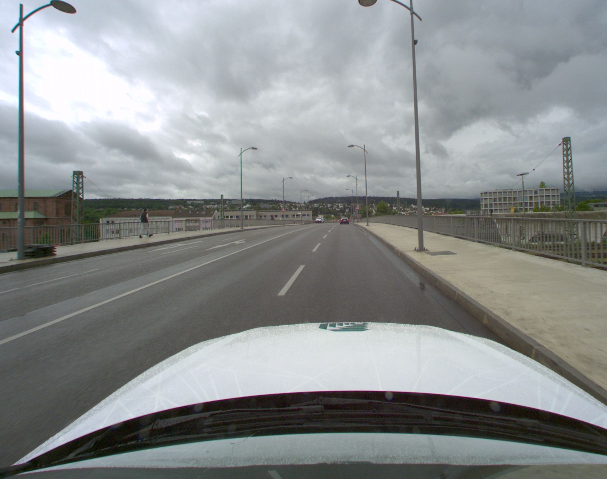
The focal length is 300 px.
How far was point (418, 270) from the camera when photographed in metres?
7.30

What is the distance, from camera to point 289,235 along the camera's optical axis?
19.2 metres

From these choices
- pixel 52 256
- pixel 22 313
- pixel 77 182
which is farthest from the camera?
pixel 77 182

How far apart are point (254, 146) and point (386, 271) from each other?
27.4 meters

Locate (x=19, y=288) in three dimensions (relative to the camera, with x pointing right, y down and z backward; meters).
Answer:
(-6.52, 1.06, -8.00)

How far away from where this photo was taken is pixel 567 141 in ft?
64.1

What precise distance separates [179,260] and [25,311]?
5146mm

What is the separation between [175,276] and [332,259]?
4467 millimetres

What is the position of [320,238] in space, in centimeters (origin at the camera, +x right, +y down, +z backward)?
(106, -9, -1725)

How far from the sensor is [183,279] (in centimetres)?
774

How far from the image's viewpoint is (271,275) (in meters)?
7.81

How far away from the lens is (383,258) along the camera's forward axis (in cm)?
971

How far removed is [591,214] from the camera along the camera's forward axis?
6698 cm

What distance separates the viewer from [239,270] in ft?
28.0

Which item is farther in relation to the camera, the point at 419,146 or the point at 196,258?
the point at 196,258

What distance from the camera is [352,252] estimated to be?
37.1 ft

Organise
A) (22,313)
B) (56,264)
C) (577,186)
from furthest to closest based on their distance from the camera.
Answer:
1. (577,186)
2. (56,264)
3. (22,313)

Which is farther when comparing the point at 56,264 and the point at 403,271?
the point at 56,264

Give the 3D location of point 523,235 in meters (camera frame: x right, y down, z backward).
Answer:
(6.04, -0.08, -7.53)

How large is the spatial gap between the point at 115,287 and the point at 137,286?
0.42 m

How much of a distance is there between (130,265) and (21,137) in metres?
5.83

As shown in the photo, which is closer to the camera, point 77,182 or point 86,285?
point 86,285

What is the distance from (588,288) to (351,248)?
27.2 feet
